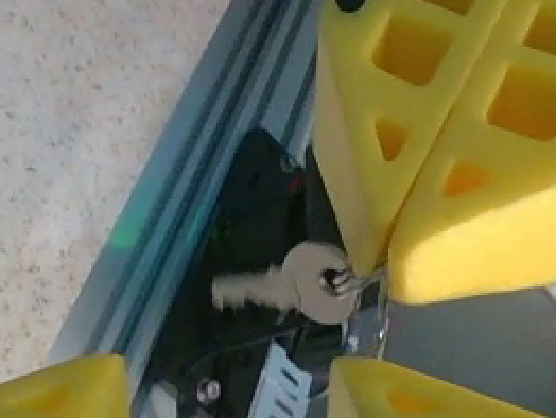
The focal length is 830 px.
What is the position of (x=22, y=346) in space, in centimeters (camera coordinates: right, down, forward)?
(-12.3, 6.6, 40.2)

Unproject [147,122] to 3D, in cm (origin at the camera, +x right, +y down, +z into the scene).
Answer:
(-8.1, -5.4, 50.7)

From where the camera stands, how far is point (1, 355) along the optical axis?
1.287ft

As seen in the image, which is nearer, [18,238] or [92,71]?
[18,238]

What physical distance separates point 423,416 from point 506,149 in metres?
0.048

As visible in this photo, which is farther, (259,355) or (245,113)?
(245,113)

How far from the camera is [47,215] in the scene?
0.433 m

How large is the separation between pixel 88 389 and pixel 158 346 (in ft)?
1.270

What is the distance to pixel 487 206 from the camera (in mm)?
113

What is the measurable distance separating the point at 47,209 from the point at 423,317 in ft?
1.127

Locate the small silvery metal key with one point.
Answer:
(281,281)

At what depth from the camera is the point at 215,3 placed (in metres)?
0.591

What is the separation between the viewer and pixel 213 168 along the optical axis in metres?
0.538

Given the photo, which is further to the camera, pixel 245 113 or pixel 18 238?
pixel 245 113

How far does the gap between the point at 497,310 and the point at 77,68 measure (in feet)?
1.512

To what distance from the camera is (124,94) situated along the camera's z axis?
49.7cm

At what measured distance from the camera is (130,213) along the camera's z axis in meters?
0.477

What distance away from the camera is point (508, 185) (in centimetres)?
11.3
